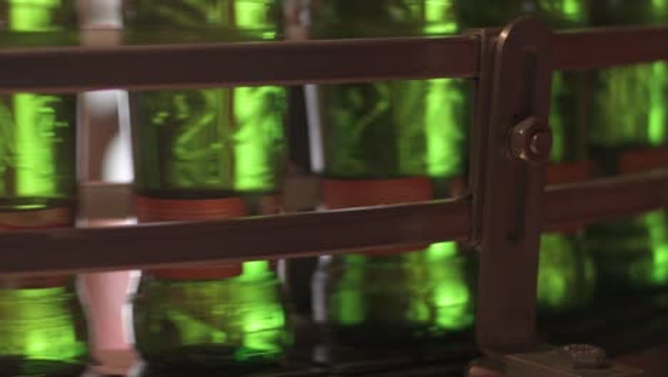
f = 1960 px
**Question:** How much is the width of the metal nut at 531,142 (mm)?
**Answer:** 19mm

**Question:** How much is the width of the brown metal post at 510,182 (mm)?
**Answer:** 29mm

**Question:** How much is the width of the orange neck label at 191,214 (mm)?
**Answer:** 49mm

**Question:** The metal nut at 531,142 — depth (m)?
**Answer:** 0.803m

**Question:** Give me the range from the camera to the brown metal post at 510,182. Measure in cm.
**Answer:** 81.9cm

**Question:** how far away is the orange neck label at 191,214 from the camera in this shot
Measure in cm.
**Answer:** 81.2cm

